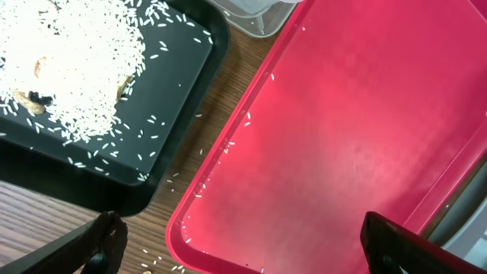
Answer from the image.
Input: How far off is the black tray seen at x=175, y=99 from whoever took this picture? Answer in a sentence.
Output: That's 22.7 cm.
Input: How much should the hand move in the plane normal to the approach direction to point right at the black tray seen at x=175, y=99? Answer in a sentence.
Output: Correction is 6.2 cm left and 0.4 cm up.
